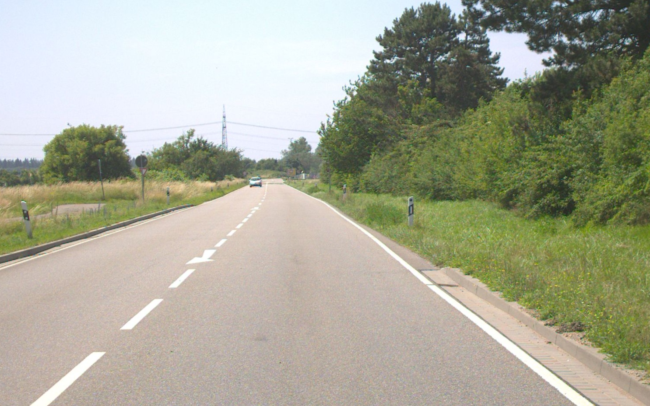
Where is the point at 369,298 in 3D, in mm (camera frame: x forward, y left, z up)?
(19030, -569, -1198)

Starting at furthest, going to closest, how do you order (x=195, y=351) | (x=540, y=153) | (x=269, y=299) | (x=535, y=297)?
(x=540, y=153) > (x=269, y=299) > (x=535, y=297) > (x=195, y=351)

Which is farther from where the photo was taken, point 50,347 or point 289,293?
point 289,293

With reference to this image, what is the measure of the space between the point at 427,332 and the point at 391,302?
12.0ft

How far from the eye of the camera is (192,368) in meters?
12.1

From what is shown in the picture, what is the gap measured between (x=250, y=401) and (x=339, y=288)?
34.3 feet

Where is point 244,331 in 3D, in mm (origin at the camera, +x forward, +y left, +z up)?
(15063, 808, -1278)

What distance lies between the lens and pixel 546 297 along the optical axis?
1632 centimetres

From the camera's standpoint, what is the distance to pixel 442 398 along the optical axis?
10.4 meters

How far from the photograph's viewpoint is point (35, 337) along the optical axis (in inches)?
580

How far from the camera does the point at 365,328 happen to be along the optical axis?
1518 cm

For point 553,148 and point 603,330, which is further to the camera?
point 553,148

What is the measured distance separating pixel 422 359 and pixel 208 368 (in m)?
1.84

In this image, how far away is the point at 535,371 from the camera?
11.6 metres

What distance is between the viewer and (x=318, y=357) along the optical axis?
1269cm

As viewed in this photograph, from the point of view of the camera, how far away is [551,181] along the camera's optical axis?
39032 millimetres

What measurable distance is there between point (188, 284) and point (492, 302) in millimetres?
5123

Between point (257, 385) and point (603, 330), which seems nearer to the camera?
point (257, 385)

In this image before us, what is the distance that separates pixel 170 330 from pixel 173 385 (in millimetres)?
3867

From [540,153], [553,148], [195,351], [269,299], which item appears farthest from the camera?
[540,153]

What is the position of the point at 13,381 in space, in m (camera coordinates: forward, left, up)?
(11.60, 2.40, -1.37)

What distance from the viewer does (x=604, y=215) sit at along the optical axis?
110ft

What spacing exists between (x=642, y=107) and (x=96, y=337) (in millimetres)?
22324
